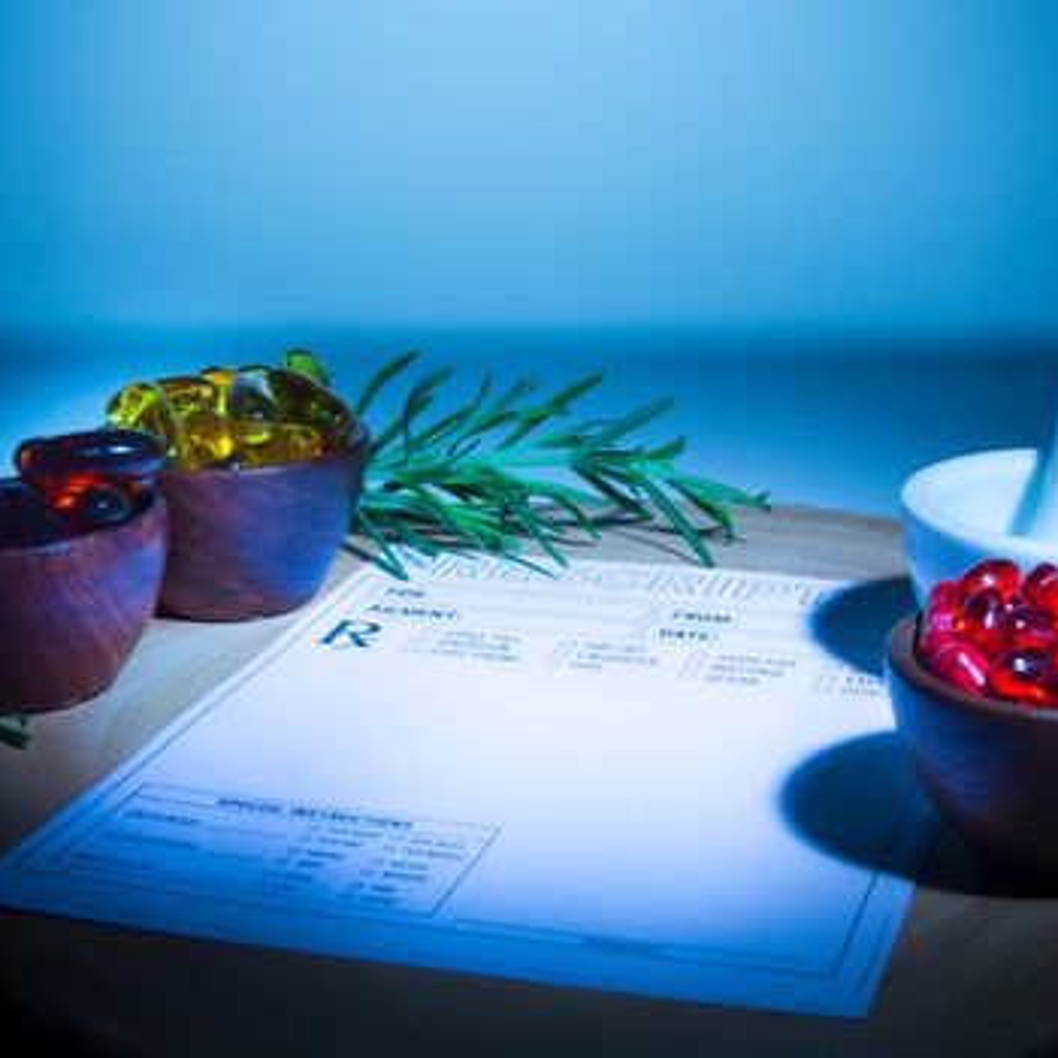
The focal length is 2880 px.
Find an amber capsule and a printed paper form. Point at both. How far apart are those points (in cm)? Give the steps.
Amber capsule: pixel (92, 457), depth ≈ 50.9 cm
Printed paper form: pixel (524, 793), depth ≈ 48.2 cm
Gap across the image ≈ 9.7 cm
Depth gap = 50.9 − 48.2 = 2.7 cm
Straight-line distance = √(gap across the image² + depth gap²) = √(9.7² + 2.7²) = 10.1 cm
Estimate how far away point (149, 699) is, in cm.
51.6
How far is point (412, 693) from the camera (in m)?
0.520
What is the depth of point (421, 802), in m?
0.479
